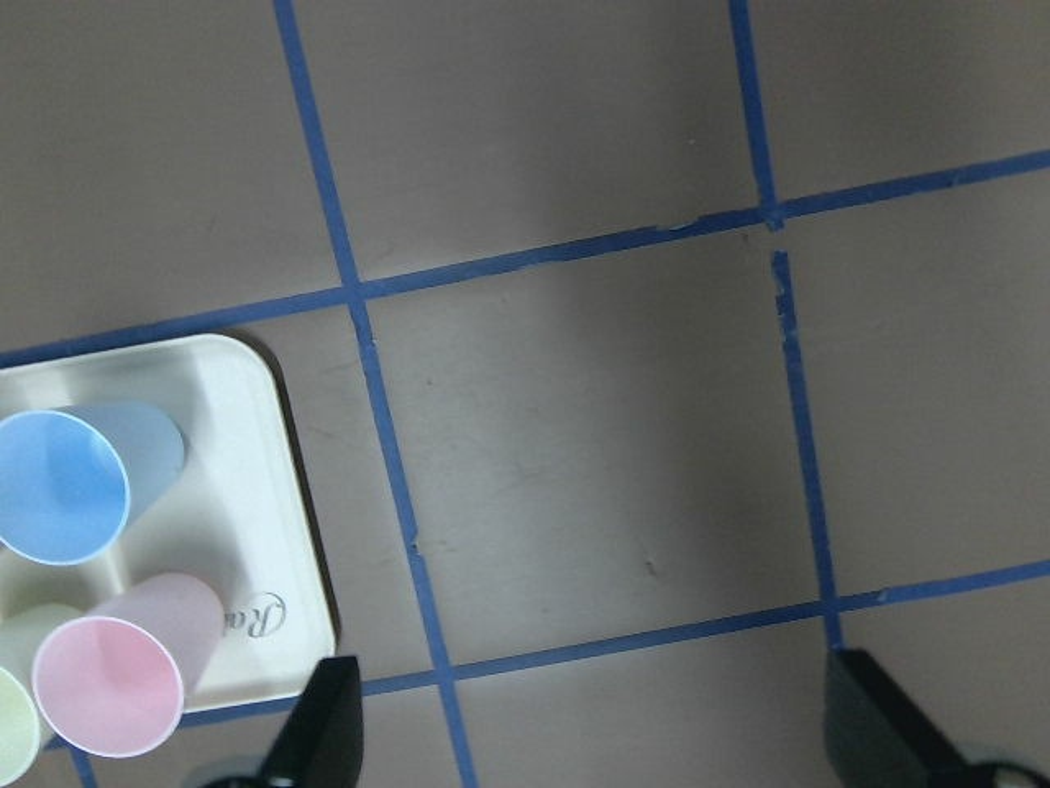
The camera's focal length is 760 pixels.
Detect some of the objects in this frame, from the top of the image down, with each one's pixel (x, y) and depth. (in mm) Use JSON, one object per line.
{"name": "blue cup", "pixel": [73, 478], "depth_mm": 424}
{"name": "white tray", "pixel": [235, 517], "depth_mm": 454}
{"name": "pink cup", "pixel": [115, 680], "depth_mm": 419}
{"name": "light green cup", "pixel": [23, 731], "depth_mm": 400}

